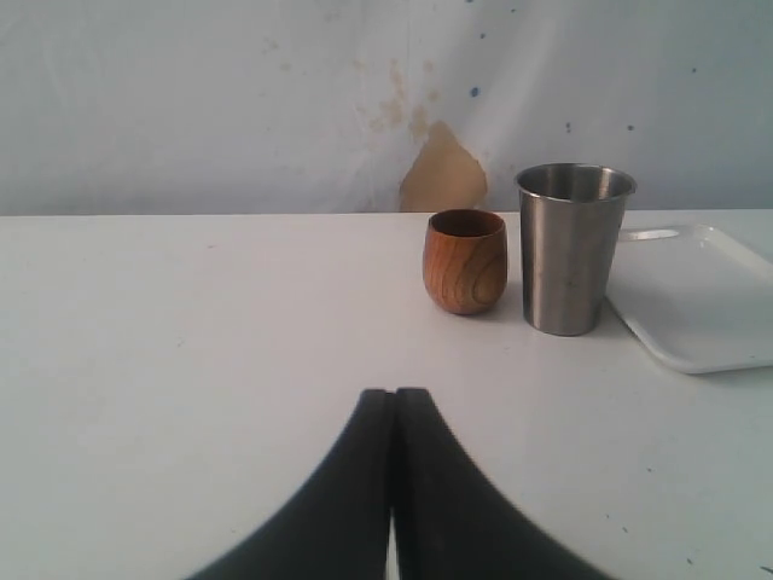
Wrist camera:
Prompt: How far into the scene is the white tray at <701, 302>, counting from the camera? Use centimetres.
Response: 50.8 centimetres

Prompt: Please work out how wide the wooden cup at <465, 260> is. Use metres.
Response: 0.069 metres

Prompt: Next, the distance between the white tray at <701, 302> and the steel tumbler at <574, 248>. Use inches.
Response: 6.2 inches

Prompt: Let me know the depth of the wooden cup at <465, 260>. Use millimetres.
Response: 473 millimetres

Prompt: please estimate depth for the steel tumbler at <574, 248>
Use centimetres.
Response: 43.2 centimetres

